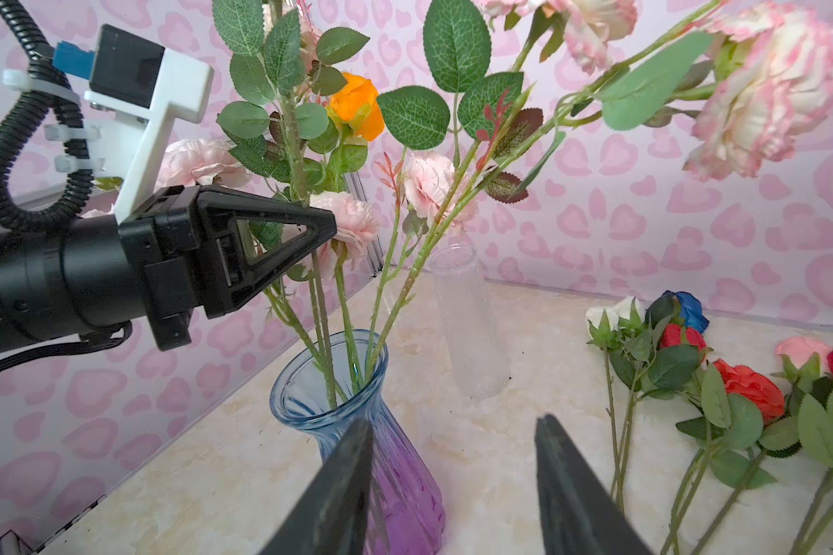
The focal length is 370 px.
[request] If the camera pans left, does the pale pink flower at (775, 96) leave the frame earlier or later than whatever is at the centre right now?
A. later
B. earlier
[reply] B.
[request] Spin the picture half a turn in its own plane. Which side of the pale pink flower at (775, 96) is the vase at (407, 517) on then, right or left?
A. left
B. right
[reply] B.
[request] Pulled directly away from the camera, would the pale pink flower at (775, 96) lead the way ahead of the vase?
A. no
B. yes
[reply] A.
